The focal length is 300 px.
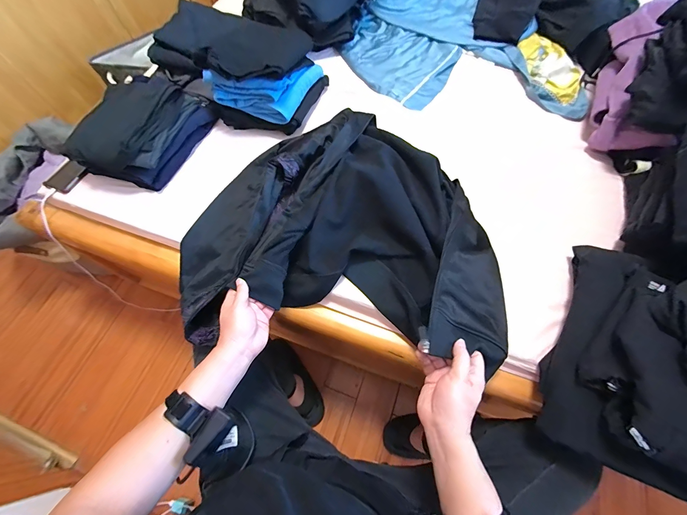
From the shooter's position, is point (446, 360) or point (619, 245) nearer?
point (446, 360)

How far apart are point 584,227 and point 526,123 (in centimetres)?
31.6

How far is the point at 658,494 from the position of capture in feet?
2.770

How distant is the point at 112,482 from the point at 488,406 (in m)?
0.841

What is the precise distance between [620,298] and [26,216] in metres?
1.306

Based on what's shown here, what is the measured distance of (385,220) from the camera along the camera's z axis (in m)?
0.585

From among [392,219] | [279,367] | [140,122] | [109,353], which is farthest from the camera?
[109,353]

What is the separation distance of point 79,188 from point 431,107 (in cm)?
91.5

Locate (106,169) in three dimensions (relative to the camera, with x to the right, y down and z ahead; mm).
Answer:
(-512, -191, 644)

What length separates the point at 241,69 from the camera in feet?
2.100

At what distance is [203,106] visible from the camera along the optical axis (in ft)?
2.522

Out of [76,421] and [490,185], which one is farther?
[76,421]

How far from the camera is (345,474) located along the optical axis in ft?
1.508

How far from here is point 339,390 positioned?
1002 mm

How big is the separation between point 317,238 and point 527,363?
1.414 feet

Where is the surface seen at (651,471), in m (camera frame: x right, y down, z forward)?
(0.405, 0.281, 0.391)

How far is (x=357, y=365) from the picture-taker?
104.0 centimetres

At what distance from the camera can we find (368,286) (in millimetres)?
585

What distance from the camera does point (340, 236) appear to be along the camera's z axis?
23.12 inches

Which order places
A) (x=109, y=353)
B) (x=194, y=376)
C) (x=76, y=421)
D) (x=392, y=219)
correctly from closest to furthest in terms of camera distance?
(x=194, y=376) → (x=392, y=219) → (x=76, y=421) → (x=109, y=353)

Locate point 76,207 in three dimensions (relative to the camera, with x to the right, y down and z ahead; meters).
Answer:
(-0.672, -0.125, 0.749)

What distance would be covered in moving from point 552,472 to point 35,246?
144.5 centimetres

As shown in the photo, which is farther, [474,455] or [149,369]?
[149,369]
